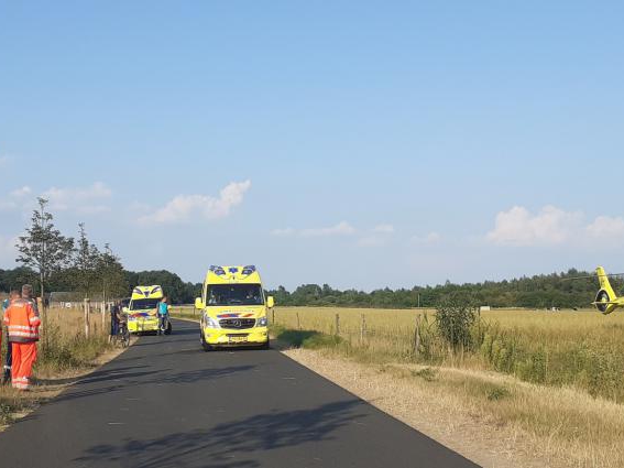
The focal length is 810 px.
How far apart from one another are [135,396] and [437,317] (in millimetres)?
12041

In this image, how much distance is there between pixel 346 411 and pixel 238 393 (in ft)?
9.62

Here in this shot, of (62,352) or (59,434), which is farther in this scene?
(62,352)

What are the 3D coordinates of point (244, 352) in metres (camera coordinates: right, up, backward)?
(-2.15, -3.80, -25.90)

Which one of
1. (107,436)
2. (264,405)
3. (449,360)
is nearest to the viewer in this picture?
(107,436)

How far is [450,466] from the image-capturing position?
8265 millimetres

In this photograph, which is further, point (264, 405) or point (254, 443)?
point (264, 405)

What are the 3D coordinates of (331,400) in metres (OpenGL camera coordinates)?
(0.33, -2.78, -13.66)

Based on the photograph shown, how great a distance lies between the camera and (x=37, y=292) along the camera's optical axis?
40.1 m

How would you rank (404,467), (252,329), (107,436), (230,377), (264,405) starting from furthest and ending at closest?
(252,329), (230,377), (264,405), (107,436), (404,467)

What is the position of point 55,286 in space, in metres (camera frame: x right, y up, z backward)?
(-12.47, -2.57, -38.87)

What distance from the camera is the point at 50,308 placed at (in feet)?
192

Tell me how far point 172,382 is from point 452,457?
29.7ft

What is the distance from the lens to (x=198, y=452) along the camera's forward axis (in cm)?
878

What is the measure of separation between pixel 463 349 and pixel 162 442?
15.0 meters

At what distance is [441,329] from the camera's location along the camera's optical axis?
23.9 metres

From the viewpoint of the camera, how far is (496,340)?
2218 centimetres

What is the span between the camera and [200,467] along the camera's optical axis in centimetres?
794

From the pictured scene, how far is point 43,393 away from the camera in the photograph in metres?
14.8

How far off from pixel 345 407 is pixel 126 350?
17543mm

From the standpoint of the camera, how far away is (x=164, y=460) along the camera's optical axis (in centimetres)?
832

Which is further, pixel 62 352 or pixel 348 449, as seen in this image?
pixel 62 352

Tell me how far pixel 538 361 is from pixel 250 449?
11.8m
